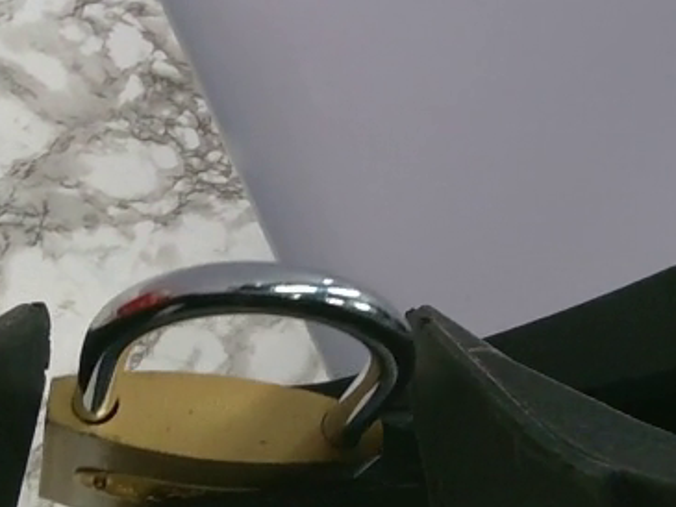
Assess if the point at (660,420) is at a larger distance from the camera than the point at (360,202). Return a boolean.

false

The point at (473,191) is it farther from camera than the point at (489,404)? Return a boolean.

true

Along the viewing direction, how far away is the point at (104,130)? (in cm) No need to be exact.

56 centimeters

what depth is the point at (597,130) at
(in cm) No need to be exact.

60 centimeters

